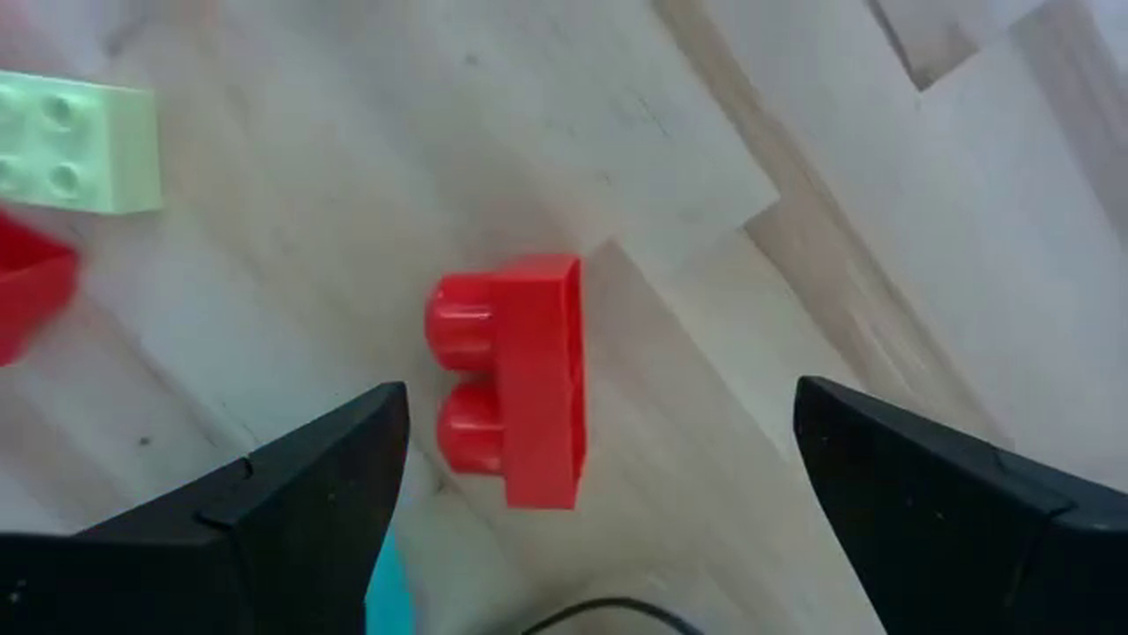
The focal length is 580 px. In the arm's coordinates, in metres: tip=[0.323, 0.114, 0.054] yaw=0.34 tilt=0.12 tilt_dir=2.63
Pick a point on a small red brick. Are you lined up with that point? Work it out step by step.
Small red brick: at (513, 381)
Where the gripper would land: (615, 322)
Offset right in the picture ≈ -0.026 m
Offset up in the picture ≈ -0.007 m
Picture right, in the arm's axes = (cos(yaw), sin(yaw)) = (cos(0.34), sin(0.34)) = (0.943, 0.333)
Picture up, in the arm's axes = (-sin(yaw), cos(yaw)) = (-0.333, 0.943)
Move = offset right × picture right + offset up × picture up = -0.026 × (0.943, 0.333) + (-0.007) × (-0.333, 0.943) = (-0.022, -0.015) m
Target = tip + move = (0.323, 0.114) + (-0.022, -0.015) = (0.301, 0.099) m
Length of the move = √((-0.022)² + (-0.015)²) = 0.027 m
Lined up (within 0.02 m)? 0.027 ≥ 0.02, so no
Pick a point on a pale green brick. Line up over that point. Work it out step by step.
Pale green brick: at (74, 145)
Where the gripper would land: (615, 322)
Offset right in the picture ≈ -0.134 m
Offset up in the picture ≈ 0.050 m
Picture right, in the arm's axes = (cos(yaw), sin(yaw)) = (cos(0.34), sin(0.34)) = (0.943, 0.333)
Picture up, in the arm's axes = (-sin(yaw), cos(yaw)) = (-0.333, 0.943)
Move = offset right × picture right + offset up × picture up = -0.134 × (0.943, 0.333) + 0.050 × (-0.333, 0.943) = (-0.143, 0.003) m
Target = tip + move = (0.323, 0.114) + (-0.143, 0.003) = (0.180, 0.117) m
Length of the move = √((-0.143)² + 0.003²) = 0.143 m
Lined up to begin with (within 0.02 m)? 0.143 ≥ 0.02, so no
